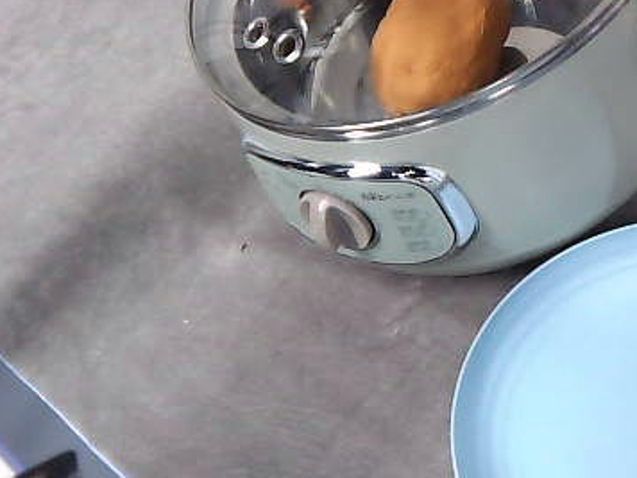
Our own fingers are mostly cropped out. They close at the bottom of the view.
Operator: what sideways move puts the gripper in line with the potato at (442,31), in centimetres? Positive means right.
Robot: 3.7
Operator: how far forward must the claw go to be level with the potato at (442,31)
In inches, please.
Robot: 12.0
